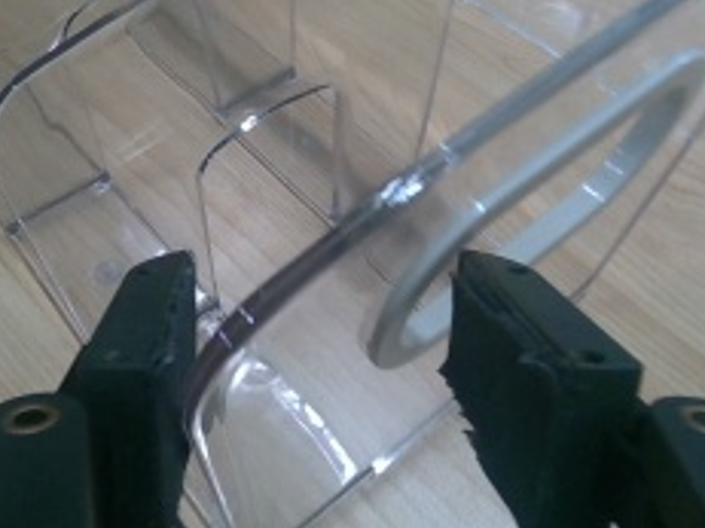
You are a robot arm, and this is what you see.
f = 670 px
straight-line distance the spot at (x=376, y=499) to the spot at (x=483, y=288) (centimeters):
12.9
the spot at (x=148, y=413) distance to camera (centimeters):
7.0
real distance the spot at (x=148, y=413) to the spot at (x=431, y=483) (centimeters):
15.3
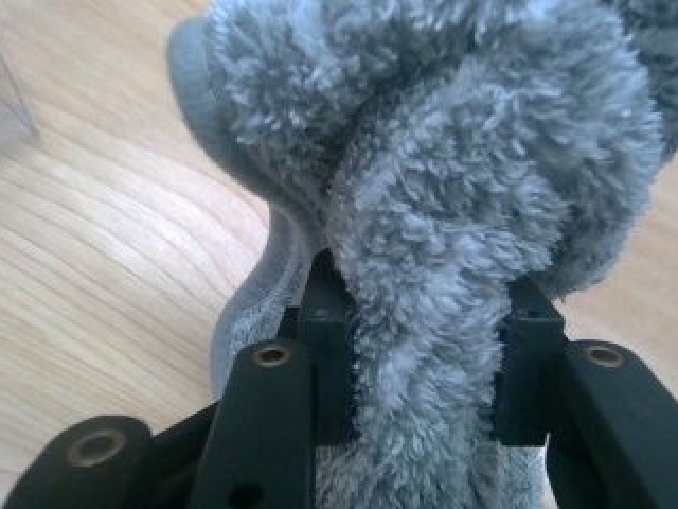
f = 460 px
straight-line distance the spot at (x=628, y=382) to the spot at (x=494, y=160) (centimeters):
3.7
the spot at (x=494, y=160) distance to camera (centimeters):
6.8
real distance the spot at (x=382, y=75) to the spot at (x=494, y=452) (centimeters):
6.7
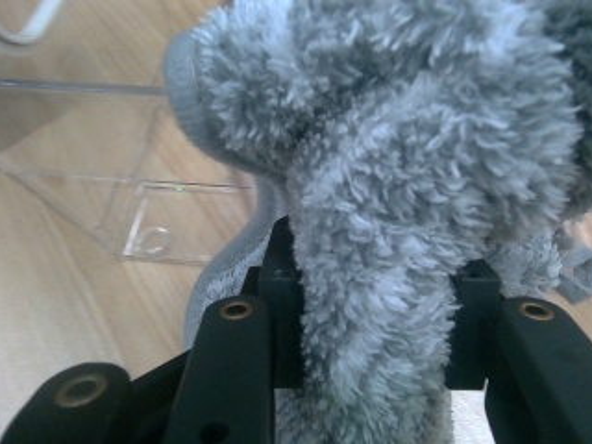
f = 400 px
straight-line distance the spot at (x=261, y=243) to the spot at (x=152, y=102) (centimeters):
17.8
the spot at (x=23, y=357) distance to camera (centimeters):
19.1
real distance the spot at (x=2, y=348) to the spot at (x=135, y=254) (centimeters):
6.9
